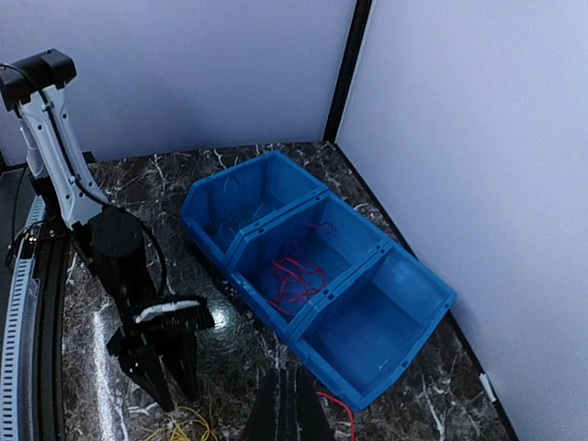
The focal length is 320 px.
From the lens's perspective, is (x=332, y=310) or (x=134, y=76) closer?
(x=332, y=310)

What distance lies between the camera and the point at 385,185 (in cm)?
76.8

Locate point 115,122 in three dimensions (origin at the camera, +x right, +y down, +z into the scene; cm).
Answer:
(-44.5, -25.8, 71.6)

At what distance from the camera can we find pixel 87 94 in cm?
63.0

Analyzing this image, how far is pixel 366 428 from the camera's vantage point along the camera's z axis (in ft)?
1.305

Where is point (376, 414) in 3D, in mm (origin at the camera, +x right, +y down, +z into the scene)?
(142, 302, 415)

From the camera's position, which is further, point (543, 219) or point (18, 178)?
point (18, 178)

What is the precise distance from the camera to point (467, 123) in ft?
1.629

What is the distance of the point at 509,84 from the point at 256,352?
0.600 meters

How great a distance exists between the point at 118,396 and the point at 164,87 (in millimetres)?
683

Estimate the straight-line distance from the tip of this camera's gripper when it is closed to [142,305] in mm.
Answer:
283

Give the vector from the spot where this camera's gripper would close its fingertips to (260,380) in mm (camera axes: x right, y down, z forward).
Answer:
(-38, 190, 342)

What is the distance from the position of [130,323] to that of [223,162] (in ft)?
1.819

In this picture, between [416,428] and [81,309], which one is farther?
[81,309]

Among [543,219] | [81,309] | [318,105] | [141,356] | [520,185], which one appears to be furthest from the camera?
[318,105]

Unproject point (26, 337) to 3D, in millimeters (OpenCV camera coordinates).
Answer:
(-441, 198, 384)

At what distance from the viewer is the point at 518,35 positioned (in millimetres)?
345

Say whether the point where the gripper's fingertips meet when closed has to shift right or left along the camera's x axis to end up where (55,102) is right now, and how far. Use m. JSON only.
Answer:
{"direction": "left", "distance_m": 0.270}

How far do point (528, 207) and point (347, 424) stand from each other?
1.450ft

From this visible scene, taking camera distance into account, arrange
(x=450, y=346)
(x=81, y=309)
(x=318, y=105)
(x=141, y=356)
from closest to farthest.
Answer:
(x=141, y=356), (x=81, y=309), (x=450, y=346), (x=318, y=105)

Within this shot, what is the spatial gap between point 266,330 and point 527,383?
48.8 centimetres

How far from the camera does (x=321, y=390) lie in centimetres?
43.7

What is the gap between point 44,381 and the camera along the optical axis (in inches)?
13.79

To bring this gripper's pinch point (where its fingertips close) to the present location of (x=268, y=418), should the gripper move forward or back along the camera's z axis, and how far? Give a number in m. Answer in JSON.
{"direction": "back", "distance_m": 0.029}

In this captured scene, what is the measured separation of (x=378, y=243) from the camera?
51.5 cm

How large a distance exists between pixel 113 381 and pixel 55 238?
0.331m

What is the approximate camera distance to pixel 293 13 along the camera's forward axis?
2.191 feet
